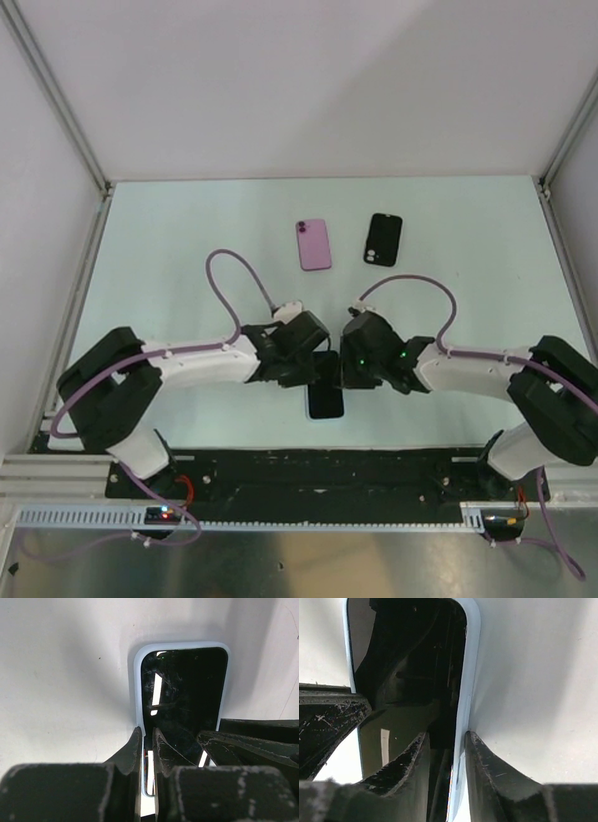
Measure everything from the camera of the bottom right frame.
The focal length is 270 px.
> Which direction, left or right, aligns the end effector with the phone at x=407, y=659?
left
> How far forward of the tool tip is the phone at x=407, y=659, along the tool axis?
around 0.026 m
